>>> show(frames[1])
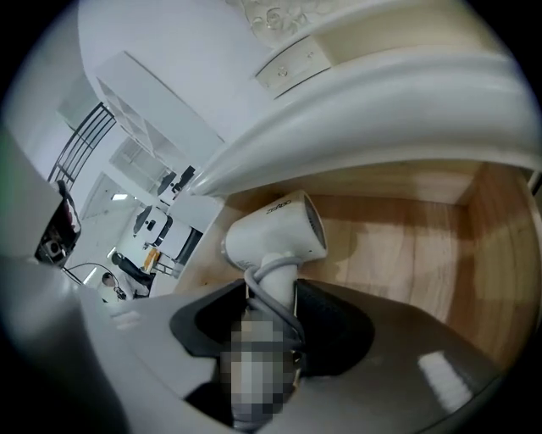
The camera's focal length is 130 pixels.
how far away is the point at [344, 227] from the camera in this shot 0.13 m
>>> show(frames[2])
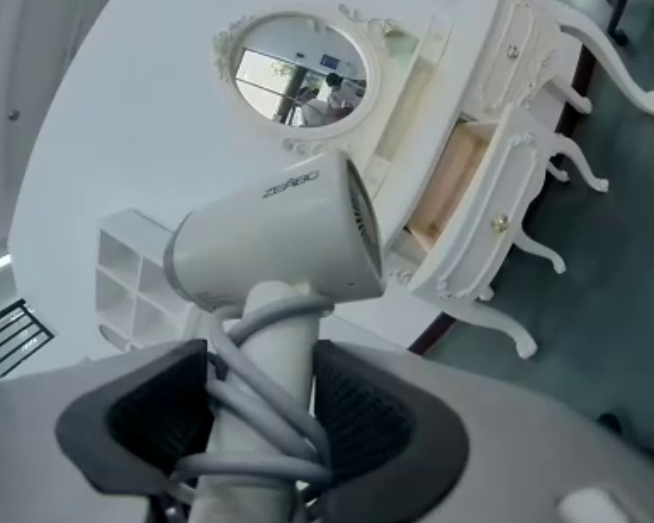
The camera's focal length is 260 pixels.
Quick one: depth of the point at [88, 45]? 0.69 m
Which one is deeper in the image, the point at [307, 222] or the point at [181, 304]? The point at [181, 304]
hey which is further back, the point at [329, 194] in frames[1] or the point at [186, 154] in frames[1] The point at [186, 154] in frames[1]
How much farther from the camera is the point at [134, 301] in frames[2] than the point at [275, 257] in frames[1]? 1.05 m
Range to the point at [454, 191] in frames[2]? 0.69 m
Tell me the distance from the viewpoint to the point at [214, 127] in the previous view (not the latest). 0.68 m
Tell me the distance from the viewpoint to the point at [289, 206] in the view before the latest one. 0.10 m
